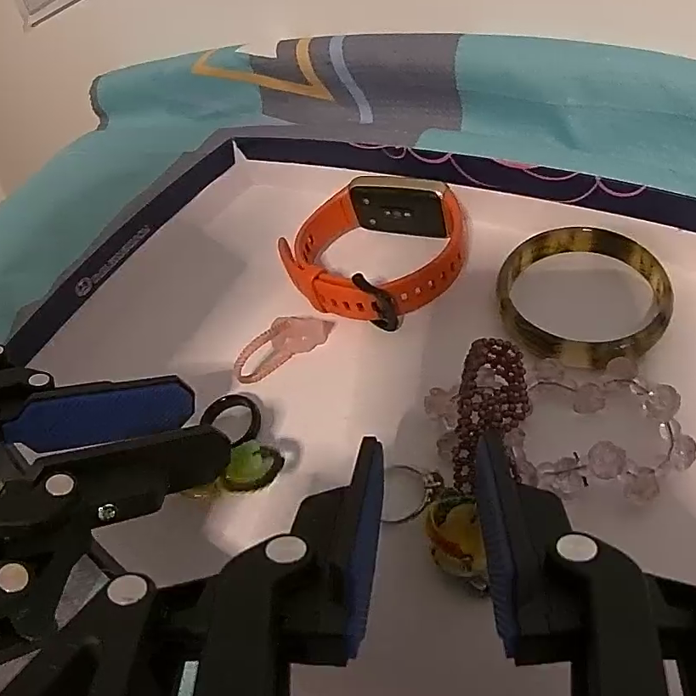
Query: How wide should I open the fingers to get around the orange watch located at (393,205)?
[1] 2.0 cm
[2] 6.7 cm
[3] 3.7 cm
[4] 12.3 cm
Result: [2]
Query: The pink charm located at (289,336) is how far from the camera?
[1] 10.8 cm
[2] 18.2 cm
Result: [2]
